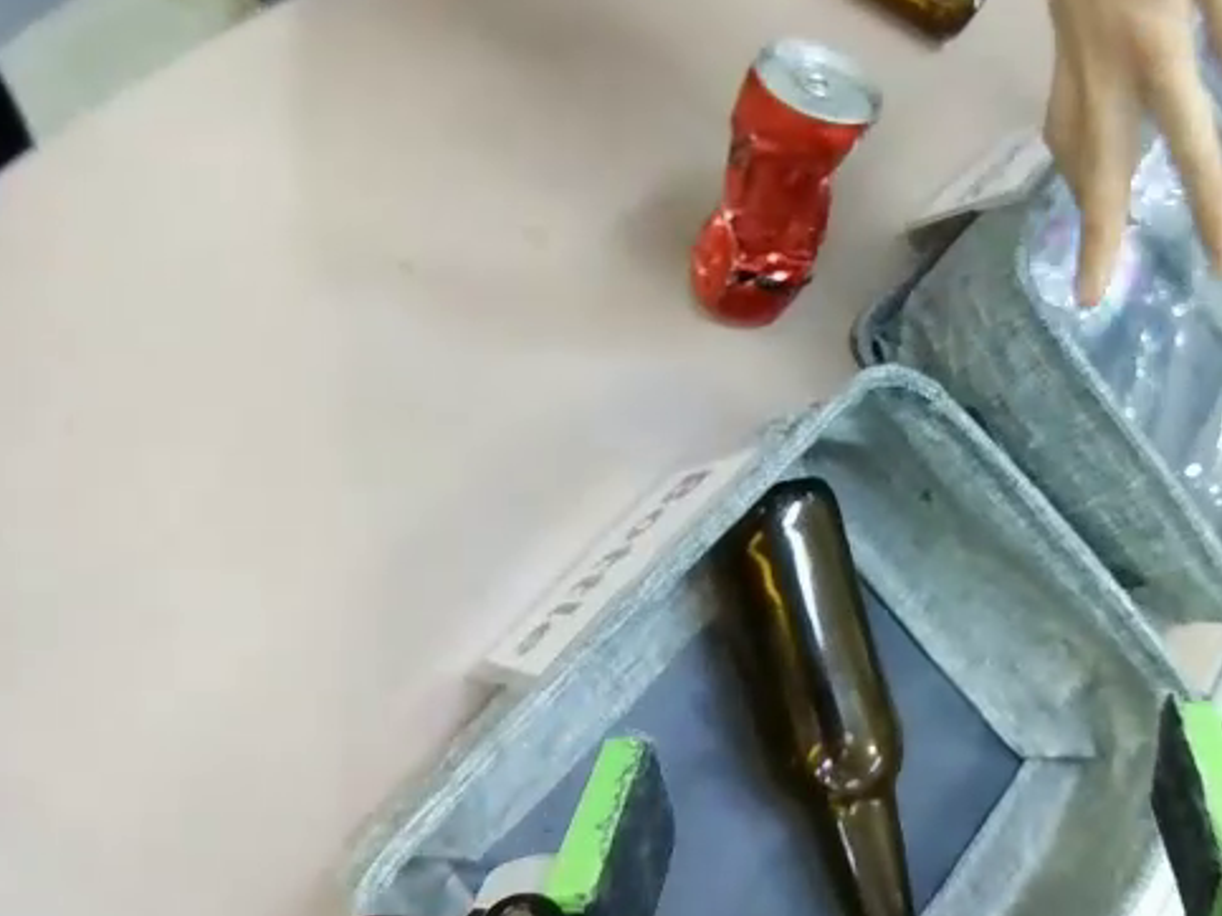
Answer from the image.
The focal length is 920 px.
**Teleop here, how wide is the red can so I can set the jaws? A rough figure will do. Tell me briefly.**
Close to 0.04 meters.

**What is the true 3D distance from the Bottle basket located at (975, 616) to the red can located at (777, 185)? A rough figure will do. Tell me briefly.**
0.21 meters or so.

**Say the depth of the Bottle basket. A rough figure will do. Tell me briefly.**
0.40 meters, roughly.

